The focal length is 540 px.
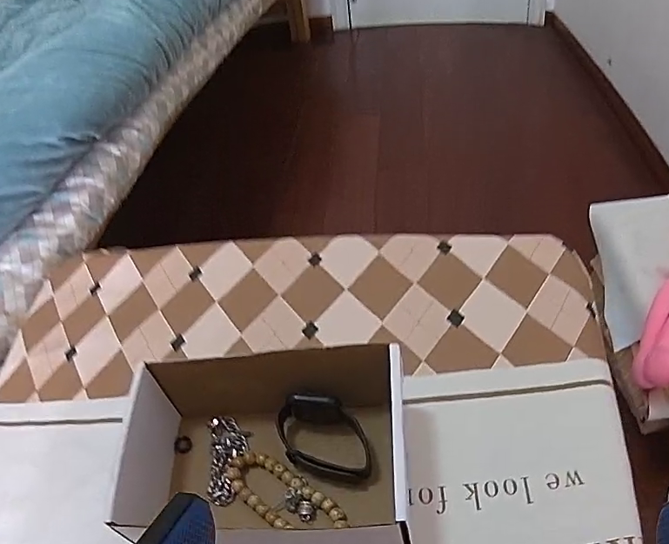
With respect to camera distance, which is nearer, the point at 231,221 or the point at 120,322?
the point at 120,322

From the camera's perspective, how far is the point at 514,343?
1.325 feet

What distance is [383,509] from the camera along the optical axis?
0.32m

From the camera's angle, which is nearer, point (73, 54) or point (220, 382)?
point (220, 382)

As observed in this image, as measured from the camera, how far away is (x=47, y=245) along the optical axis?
626mm

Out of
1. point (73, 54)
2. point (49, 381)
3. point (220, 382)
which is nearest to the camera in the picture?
point (220, 382)

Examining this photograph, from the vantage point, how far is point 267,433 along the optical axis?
1.244 ft

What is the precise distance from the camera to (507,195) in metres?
1.27

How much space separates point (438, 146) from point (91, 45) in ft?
3.24

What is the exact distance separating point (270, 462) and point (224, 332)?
141mm

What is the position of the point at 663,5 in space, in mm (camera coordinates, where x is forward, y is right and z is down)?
(1047, 774, -712)

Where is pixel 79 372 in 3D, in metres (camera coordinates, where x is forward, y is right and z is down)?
(0.456, -0.242, 0.084)

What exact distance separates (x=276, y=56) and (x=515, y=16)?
1.06 metres

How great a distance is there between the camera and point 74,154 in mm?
680

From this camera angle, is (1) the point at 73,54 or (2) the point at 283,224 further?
(2) the point at 283,224

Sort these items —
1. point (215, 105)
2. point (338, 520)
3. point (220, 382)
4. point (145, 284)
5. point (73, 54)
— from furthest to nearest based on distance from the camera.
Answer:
1. point (215, 105)
2. point (73, 54)
3. point (145, 284)
4. point (220, 382)
5. point (338, 520)

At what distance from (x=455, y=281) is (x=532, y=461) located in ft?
0.59

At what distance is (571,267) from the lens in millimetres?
454

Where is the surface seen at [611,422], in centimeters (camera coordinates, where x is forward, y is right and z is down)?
(33.9, 19.8, 10.6)

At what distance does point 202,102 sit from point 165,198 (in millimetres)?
601

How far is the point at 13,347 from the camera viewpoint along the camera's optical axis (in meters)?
0.50

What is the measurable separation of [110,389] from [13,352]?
155mm

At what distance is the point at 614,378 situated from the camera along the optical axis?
2.533 feet
